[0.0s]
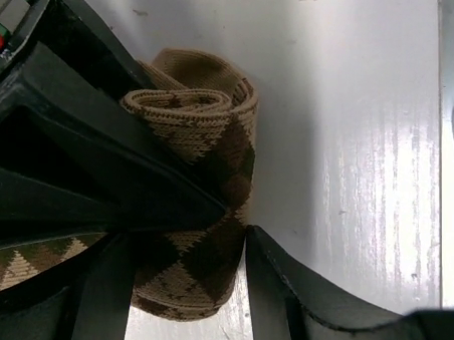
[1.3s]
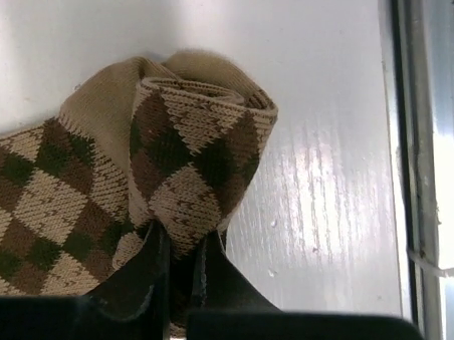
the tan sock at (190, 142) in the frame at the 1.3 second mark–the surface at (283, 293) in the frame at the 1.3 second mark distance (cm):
9.0
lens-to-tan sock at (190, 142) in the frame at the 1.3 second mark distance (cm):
11.7
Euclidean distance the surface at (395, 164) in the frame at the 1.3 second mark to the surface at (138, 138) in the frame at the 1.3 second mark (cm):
10.6
